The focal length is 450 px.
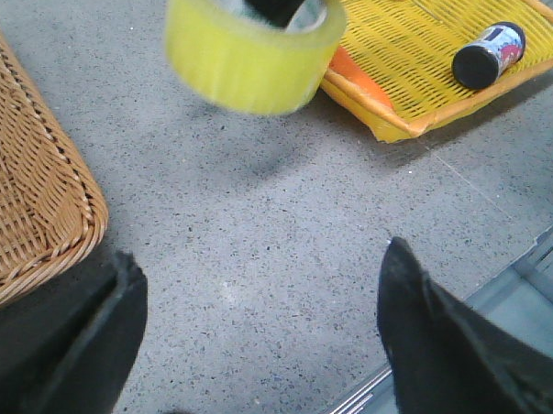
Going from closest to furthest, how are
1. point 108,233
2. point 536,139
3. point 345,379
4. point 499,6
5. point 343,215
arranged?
1. point 345,379
2. point 108,233
3. point 343,215
4. point 536,139
5. point 499,6

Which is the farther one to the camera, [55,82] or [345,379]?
[55,82]

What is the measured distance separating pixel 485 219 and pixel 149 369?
28.5cm

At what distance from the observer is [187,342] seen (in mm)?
294

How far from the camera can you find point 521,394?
2.64 inches

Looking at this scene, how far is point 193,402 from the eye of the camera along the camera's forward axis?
10.74 inches

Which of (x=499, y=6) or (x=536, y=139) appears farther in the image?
(x=499, y=6)

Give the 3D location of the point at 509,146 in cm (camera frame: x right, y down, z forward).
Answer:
(22.5, -5.9, 43.7)

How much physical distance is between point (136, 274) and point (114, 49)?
44.3 cm

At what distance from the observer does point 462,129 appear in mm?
446

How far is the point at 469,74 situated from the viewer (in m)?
0.462

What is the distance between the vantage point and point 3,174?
34.1 centimetres

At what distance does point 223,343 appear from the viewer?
0.970ft

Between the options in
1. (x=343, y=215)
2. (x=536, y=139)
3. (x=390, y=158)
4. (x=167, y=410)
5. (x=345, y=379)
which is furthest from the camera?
(x=536, y=139)

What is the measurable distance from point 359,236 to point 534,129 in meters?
0.240

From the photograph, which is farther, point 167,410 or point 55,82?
point 55,82

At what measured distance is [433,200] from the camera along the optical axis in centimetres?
38.6

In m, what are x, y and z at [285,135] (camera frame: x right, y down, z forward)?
(0.009, -0.068, 0.419)

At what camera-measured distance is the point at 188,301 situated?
1.020ft

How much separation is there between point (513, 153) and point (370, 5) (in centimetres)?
26.7

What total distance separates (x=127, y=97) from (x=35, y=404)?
1.325ft

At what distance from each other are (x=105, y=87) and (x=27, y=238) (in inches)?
7.42

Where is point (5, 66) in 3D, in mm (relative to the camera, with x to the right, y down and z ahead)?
(-206, -107, 339)
